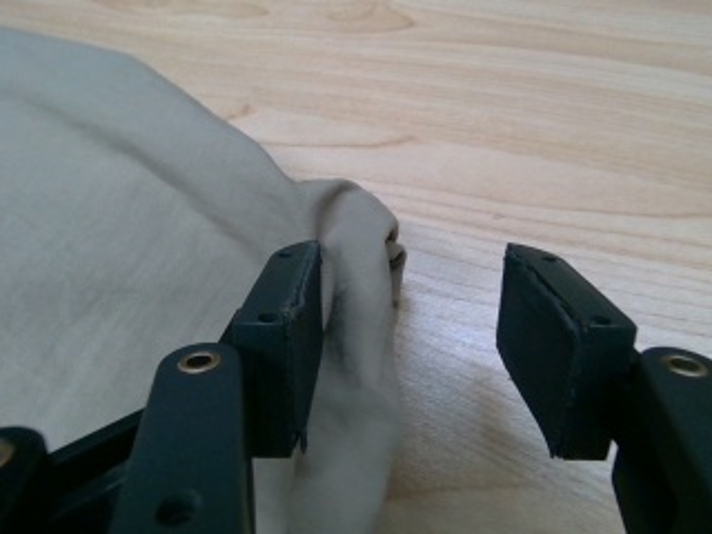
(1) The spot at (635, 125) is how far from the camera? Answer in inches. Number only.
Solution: 6.2
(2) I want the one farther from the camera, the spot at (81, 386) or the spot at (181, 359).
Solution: spot at (81, 386)
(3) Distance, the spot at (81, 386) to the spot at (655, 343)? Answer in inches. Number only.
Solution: 5.9
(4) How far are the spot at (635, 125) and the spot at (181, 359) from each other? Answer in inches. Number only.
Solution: 6.3
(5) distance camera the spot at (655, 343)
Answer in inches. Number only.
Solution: 4.9
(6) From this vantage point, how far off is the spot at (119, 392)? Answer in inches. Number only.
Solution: 4.8
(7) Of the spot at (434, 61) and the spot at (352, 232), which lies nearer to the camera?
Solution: spot at (352, 232)
